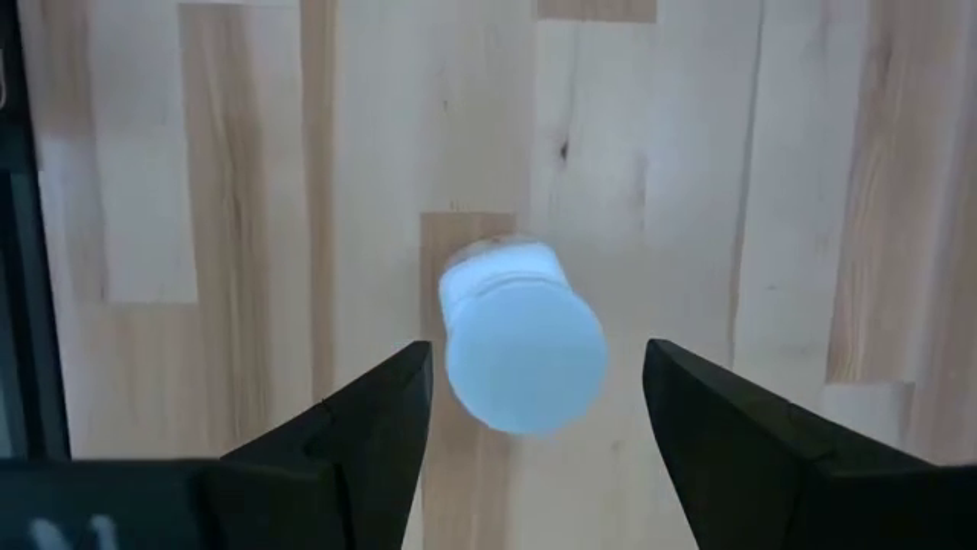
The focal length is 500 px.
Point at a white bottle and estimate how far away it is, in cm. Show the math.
Position in the image: (527, 346)
Opposite edges: (447, 342), (600, 329)
Size in the image = sqrt((600 - 447)**2 + (342 - 329)**2) = 154 px
Real size ~ 3.7 cm
Depth = focal length * real size / size in the image = 500 * 3.7 / 154 = 12.0 cm
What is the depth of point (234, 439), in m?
0.204
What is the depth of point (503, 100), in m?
0.188
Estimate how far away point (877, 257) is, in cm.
21.0
